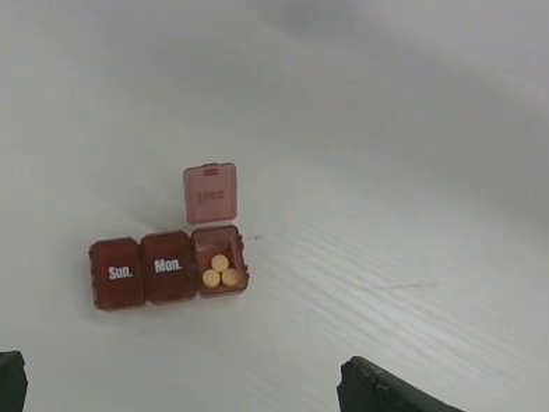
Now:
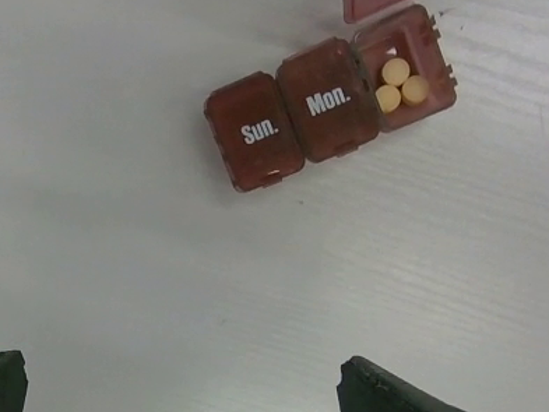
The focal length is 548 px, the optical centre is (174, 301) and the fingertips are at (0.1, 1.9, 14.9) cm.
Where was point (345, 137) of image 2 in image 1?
[174, 291]
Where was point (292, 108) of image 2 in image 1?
[145, 264]
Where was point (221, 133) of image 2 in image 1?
[95, 267]
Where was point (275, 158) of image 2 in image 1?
[127, 293]
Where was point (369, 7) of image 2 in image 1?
[202, 218]
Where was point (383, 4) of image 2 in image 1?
[211, 219]
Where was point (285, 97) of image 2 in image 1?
[142, 256]
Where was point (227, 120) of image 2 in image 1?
[101, 260]
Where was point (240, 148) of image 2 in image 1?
[105, 280]
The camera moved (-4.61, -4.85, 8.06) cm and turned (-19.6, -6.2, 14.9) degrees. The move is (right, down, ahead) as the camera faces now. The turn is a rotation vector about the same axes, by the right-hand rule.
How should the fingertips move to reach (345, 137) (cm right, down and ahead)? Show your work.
Same point in image 1: (174, 291)
Lens distortion: small
Without the rotation = (174, 291) rotated by (19.6, 6.2, -14.9) degrees = (207, 88)
Parallax in x = 207 - 345 = -138 px
Pixels from centre = 207 - 174 = 33 px
Depth = (focal length * move right - pixels from centre * move ahead) / parallax = (548 * (-4.61) - 33 * 8.06) / (-138) = (-2526.28 - 265.98) / (-138) = -2792.26 / (-138) = 20.2 cm
Right of the camera = (x - centre x) * depth / focal length = (345 - 174) * 20.2 / 548 = 6.3 cm
Down from the camera = (y - centre y) * depth / focal length = (137 - 301) * 20.2 / 548 = -6.0 cm
From the fingertips = (right, down, depth) - fingertips = (6.3, -6.0, 20.2) - (0.1, 1.9, 14.9) = (6.2, -7.9, 5.3) cm
Would the fingertips close on that exact spot? no
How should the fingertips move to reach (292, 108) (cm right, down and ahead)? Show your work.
Same point in image 1: (145, 264)
Lens distortion: small
Without the rotation = (145, 264) rotated by (19.6, 6.2, -14.9) degrees = (169, 67)
Parallax in x = 169 - 292 = -123 px
Pixels from centre = 169 - 174 = -5 px
Depth = (focal length * move right - pixels from centre * move ahead) / parallax = (548 * (-4.61) - (-5) * 8.06) / (-123) = (-2526.28 - (-40.3)) / (-123) = -2485.98 / (-123) = 20.2 cm
Right of the camera = (x - centre x) * depth / focal length = (292 - 174) * 20.2 / 548 = 4.3 cm
Down from the camera = (y - centre y) * depth / focal length = (108 - 301) * 20.2 / 548 = -7.1 cm
From the fingertips = (right, down, depth) - fingertips = (4.3, -7.1, 20.2) - (0.1, 1.9, 14.9) = (4.2, -9.0, 5.3) cm
Would the fingertips close on that exact spot? no
